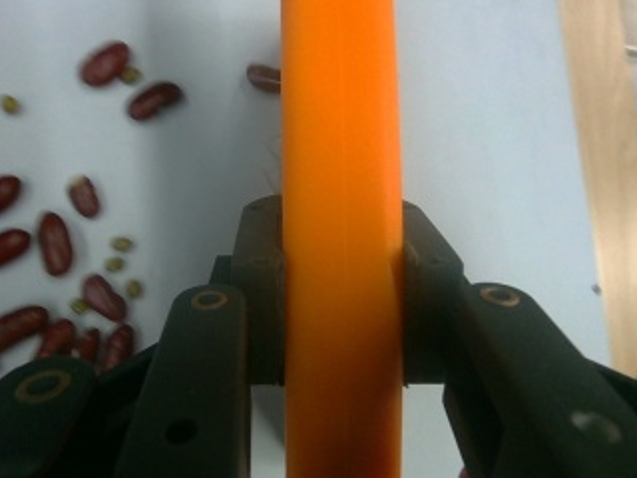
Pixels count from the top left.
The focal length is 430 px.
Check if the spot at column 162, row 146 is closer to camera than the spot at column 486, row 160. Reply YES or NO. YES
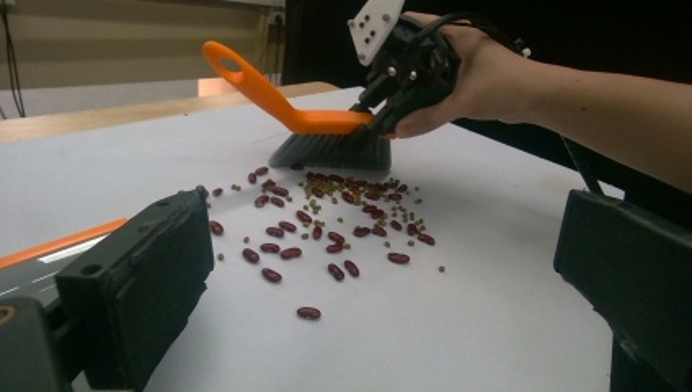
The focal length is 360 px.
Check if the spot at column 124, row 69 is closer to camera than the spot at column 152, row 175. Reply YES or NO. NO
